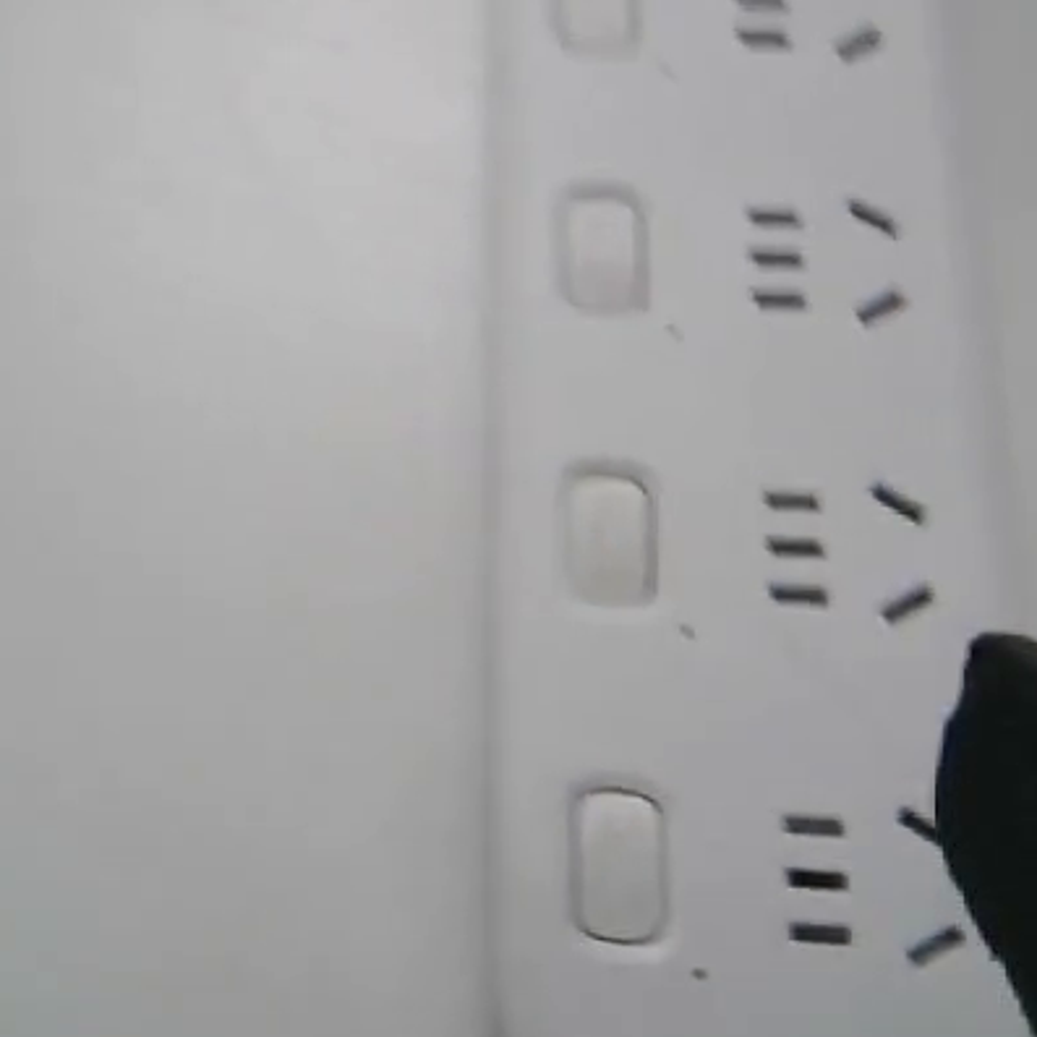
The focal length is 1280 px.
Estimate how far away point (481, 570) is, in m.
0.211
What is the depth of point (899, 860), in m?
0.177
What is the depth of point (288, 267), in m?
0.229
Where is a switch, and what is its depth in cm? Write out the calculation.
Location: (622, 829)
Endpoints: (620, 792), (620, 941)
Size in pixels = 941 - 792 = 149 px
True size ≈ 1.9 cm
Depth = focal length · true size / size in pixels = 1280 · 1.9 / 149 = 16.3 cm
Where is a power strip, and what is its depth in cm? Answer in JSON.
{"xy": [651, 688], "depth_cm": 18.4}
